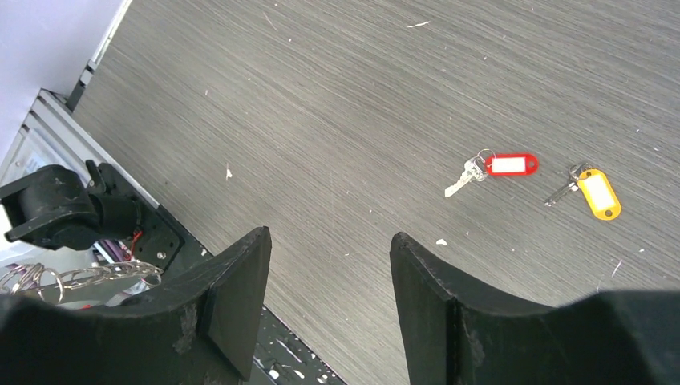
### If you covered the half of the photo that does show the yellow tag at x=597, y=193, which half would stay visible, left or right?
left

### Poking the yellow tag at x=597, y=193 so it moves toward the image's vertical centre line: left or right side?
right

